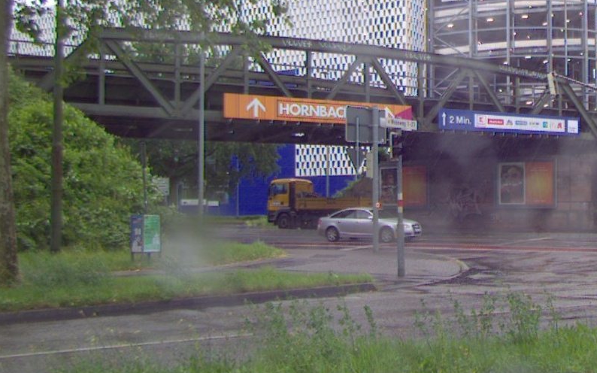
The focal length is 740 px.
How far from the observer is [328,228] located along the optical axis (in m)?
33.2

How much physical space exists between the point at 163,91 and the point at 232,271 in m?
20.8

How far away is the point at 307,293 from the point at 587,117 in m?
31.9

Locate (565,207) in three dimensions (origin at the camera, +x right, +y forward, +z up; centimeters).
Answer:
(1528, 4067, -115)

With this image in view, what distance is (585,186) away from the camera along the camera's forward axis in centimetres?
4000

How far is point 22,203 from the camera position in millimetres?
23605

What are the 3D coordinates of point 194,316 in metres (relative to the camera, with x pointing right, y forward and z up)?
(-1.59, 12.52, -2.01)

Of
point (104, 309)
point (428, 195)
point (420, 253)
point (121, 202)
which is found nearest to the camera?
point (104, 309)

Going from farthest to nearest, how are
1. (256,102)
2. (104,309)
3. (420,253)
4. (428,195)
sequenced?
1. (428,195)
2. (256,102)
3. (420,253)
4. (104,309)

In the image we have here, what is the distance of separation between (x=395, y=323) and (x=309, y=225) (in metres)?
17.1

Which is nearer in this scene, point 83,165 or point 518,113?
point 83,165

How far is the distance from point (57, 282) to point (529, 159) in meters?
34.1

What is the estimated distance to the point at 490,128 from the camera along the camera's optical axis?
37.8m

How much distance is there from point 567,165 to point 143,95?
2297 centimetres

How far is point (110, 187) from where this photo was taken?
2582cm

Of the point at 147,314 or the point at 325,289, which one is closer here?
the point at 147,314

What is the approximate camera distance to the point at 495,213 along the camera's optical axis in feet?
142

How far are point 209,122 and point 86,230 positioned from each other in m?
17.6

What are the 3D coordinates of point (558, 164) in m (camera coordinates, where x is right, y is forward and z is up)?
(14.98, 41.06, 1.24)

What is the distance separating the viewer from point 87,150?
26.7 meters

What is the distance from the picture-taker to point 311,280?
13.6 metres

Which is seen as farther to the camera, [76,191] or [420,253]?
[76,191]

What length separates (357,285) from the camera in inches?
551
